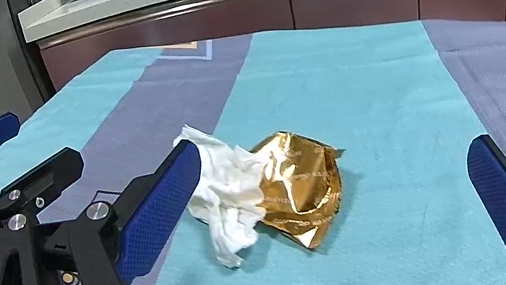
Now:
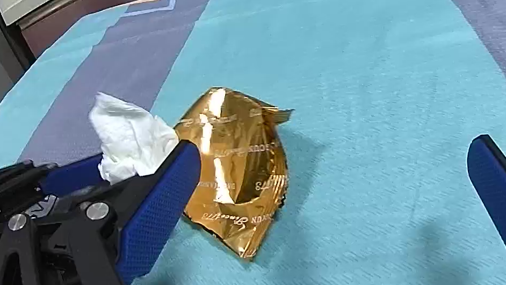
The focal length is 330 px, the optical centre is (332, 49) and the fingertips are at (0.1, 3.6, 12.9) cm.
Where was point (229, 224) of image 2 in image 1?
[295, 226]
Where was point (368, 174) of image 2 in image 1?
[393, 194]
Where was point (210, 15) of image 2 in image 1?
[251, 70]
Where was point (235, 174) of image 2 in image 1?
[299, 192]
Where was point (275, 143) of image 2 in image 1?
[332, 172]
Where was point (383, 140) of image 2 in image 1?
[402, 172]
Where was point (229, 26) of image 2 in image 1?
[272, 82]
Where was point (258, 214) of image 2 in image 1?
[317, 219]
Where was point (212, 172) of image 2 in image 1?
[281, 191]
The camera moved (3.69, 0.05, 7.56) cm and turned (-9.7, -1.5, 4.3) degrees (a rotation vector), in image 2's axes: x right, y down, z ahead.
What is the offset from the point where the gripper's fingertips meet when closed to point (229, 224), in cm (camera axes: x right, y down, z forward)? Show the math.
Match in image 1: (295, 226)
Lens distortion: too large to triangulate
Estimated depth: about 12.9 cm
Right of the camera: about -4.7 cm
Down from the camera: about 7.9 cm
Offset = (right, down, depth) - fingertips = (-4.7, 7.9, 12.9) - (0.1, 3.6, 12.9) = (-4.8, 4.3, 0.0) cm
If I closed now, would that point be between the fingertips? no
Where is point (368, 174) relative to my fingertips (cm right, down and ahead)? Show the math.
Match in image 1: (393, 194)
Lens distortion: too large to triangulate
Estimated depth: about 14.7 cm
Right of the camera: about 1.7 cm
Down from the camera: about 5.9 cm
Offset = (right, down, depth) - fingertips = (1.7, 5.9, 14.7) - (0.1, 3.6, 12.9) = (1.6, 2.3, 1.8) cm
If I closed now, would that point be between the fingertips? no
